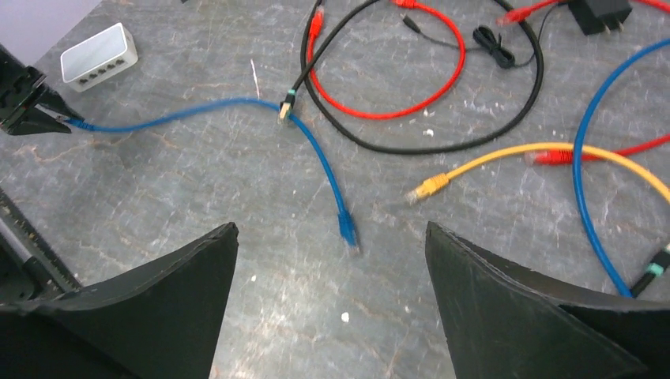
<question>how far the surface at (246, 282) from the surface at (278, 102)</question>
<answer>It's about 21.4 centimeters.</answer>
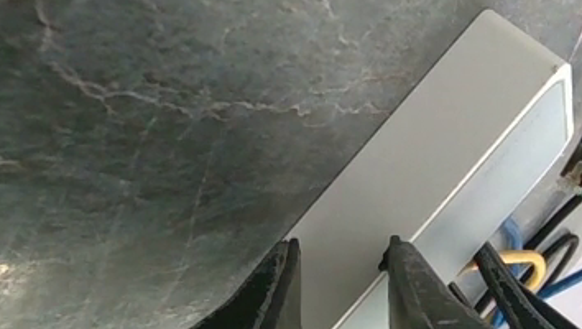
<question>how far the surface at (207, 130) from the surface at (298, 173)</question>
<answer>It's about 3.6 centimeters.</answer>
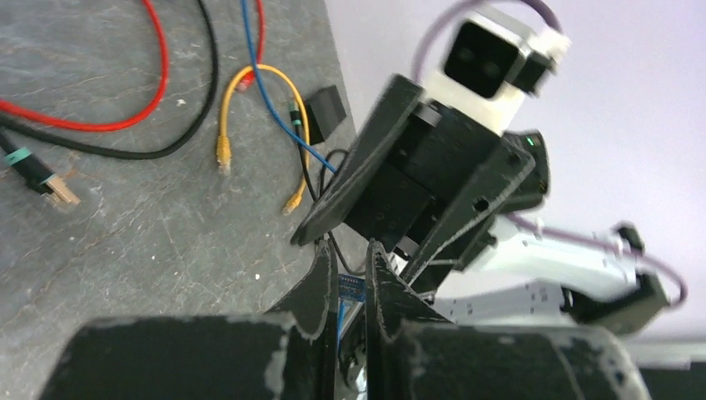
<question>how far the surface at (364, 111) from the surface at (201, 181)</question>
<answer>It's about 53.9 centimeters.</answer>
